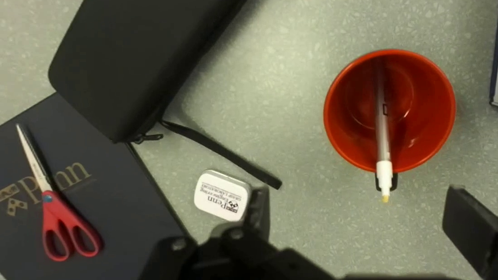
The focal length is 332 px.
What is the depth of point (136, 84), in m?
0.29
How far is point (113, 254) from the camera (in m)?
0.42
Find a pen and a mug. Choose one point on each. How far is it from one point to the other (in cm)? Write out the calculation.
Pen: pixel (383, 134), depth ≈ 24.8 cm
Mug: pixel (426, 103), depth ≈ 26.9 cm
Gap across the image ≈ 4.8 cm
Depth gap = 26.9 - 24.8 = 2.1 cm
Straight-line distance = sqrt(gap across the image^2 + depth gap^2) = sqrt(4.8^2 + 2.1^2) = 5.2 cm
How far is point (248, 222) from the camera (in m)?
0.13
